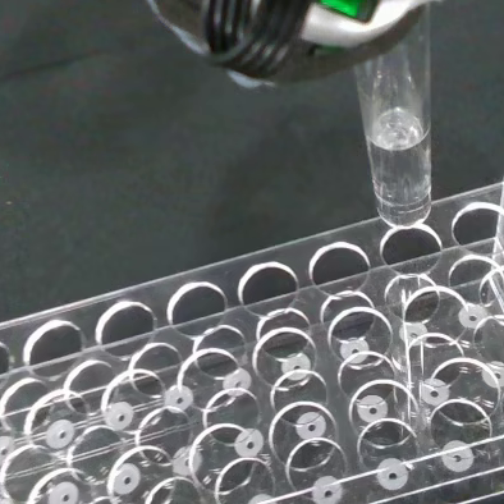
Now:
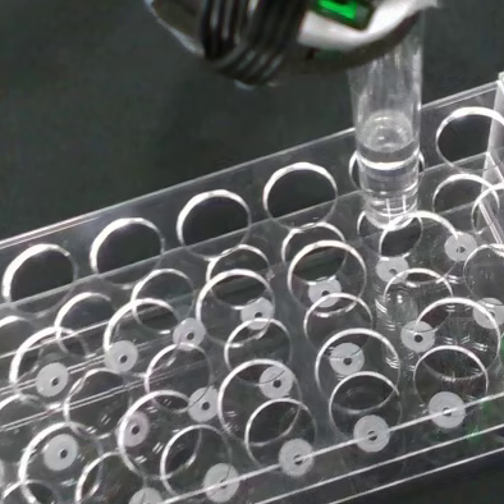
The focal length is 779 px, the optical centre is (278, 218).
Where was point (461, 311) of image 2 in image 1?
[472, 373]
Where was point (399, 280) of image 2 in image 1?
[419, 342]
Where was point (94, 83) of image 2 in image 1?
[159, 162]
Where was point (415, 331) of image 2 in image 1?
[431, 387]
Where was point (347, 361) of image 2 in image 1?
[372, 410]
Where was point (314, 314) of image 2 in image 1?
[347, 367]
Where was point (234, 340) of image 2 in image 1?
[280, 387]
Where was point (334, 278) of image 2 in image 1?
[363, 338]
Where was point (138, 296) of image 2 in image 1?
[200, 347]
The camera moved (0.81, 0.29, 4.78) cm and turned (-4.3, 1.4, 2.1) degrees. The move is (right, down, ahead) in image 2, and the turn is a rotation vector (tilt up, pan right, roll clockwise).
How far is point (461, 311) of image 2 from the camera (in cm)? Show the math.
Same point in image 1: (472, 373)
Lens distortion: small
Without the rotation = (472, 373) rotated by (4.3, -1.4, -2.1) degrees = (454, 306)
Shift in x = 454 - 461 = -7 px, too small to triangulate
Estimated depth ~ 24.1 cm
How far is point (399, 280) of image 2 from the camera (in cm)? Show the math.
Same point in image 1: (419, 342)
Lens distortion: small
Without the rotation = (419, 342) rotated by (4.3, -1.4, -2.1) degrees = (402, 277)
Shift in x = 402 - 399 = 3 px, too small to triangulate
Estimated depth ~ 24.4 cm
